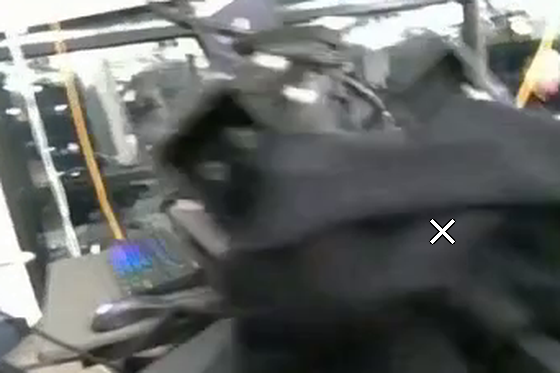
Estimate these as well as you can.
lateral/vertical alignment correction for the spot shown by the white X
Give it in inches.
right 0.5 in, up 1.0 in

